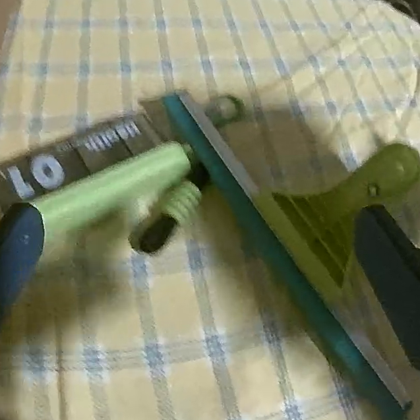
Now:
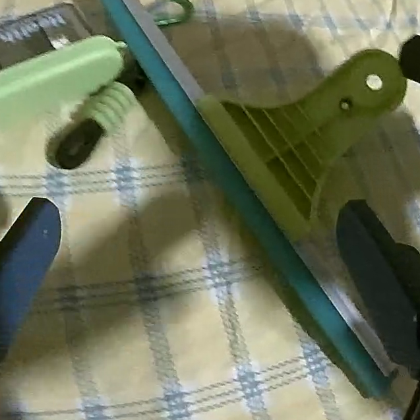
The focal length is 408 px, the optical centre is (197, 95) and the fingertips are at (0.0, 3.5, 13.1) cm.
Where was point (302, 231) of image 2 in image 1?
[336, 296]
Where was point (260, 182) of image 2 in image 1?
[303, 258]
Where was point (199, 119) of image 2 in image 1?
[253, 209]
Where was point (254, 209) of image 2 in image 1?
[298, 281]
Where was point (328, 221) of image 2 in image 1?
[358, 288]
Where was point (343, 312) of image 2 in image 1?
[367, 358]
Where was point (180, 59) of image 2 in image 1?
[235, 155]
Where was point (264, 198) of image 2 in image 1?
[305, 270]
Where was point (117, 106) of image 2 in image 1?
[186, 201]
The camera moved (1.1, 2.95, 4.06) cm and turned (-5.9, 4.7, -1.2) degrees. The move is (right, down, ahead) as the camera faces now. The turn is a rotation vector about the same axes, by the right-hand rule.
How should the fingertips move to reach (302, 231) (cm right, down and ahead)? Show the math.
Match in image 1: (336, 296)
Lens distortion: too large to triangulate
Depth by eye ≈ 15.9 cm
Right of the camera ≈ 4.4 cm
Down from the camera ≈ 5.7 cm
Offset = (right, down, depth) - fingertips = (4.4, 5.7, 15.9) - (0.0, 3.5, 13.1) = (4.4, 2.2, 2.8) cm
Is that point where the fingertips would close? no
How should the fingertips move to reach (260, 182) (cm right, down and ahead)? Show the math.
Match in image 1: (303, 258)
Lens distortion: too large to triangulate
Depth by eye ≈ 16.7 cm
Right of the camera ≈ 2.7 cm
Down from the camera ≈ 3.7 cm
Offset = (right, down, depth) - fingertips = (2.7, 3.7, 16.7) - (0.0, 3.5, 13.1) = (2.7, 0.2, 3.6) cm
Is that point where the fingertips would close? no
